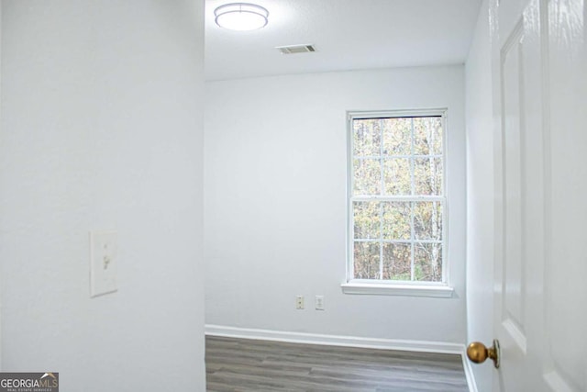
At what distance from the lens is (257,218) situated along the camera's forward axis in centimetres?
455

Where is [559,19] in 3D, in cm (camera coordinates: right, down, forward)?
(41, -27, 72)

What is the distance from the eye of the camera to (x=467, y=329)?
387 cm

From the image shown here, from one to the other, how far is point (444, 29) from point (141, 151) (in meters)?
2.76

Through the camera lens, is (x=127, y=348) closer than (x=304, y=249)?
Yes

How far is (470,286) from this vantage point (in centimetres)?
356

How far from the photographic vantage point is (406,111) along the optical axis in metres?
4.28

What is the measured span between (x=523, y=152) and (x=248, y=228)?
149 inches

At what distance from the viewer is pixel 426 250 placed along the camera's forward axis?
14.1 ft

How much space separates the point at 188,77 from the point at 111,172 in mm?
470

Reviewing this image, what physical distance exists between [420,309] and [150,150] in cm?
353

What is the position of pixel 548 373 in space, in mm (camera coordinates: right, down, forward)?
(422, 293, 771)

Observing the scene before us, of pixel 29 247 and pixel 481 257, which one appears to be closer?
pixel 29 247

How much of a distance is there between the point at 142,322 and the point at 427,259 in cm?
354

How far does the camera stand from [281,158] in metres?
4.49

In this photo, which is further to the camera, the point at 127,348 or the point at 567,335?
the point at 127,348

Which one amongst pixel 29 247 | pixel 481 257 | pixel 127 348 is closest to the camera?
pixel 29 247

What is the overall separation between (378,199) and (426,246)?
609 mm

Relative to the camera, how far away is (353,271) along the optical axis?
4.42 meters

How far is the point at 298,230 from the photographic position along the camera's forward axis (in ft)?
14.6

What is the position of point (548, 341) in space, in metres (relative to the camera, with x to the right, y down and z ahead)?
(0.42, 0.24, 0.77)

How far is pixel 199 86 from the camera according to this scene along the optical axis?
4.76 feet

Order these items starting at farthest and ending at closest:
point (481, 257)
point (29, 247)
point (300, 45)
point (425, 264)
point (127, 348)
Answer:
point (425, 264) → point (300, 45) → point (481, 257) → point (127, 348) → point (29, 247)
